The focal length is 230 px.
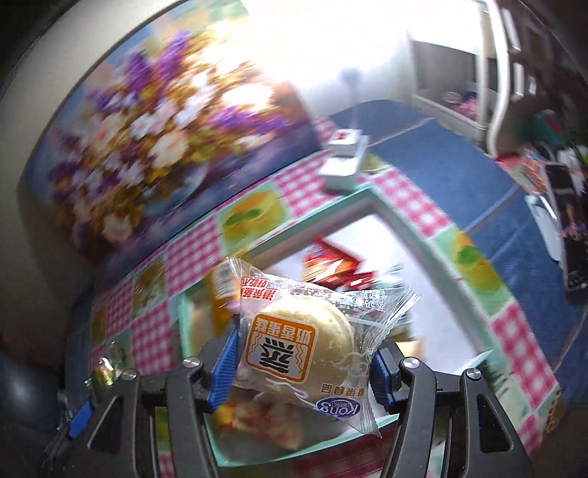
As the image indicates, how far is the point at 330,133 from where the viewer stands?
0.402 m

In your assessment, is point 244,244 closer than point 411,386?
No

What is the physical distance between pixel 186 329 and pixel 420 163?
41.6cm

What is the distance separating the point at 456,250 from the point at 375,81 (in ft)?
1.527

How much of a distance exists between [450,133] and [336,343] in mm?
440

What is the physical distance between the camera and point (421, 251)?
8.53 inches

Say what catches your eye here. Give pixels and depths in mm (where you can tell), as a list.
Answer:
- small white box [344,162]: 300 mm
- clear-wrapped steamed cake packet [305,342]
- red packet [334,268]: 195 mm

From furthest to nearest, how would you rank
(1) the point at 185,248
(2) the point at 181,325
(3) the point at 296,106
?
(1) the point at 185,248 → (3) the point at 296,106 → (2) the point at 181,325

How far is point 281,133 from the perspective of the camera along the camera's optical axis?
1.152ft

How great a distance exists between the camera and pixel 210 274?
244 mm

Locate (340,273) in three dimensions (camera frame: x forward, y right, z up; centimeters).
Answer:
(18.8, 3.6, -1.2)

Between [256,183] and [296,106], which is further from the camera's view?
[256,183]

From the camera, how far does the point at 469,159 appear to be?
0.266 m

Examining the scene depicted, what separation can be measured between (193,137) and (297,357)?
14.84 inches

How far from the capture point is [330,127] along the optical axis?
411mm

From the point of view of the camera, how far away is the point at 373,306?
0.106 m

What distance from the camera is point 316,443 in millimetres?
164

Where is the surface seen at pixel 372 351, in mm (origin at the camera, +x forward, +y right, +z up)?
(93, 34, -42)
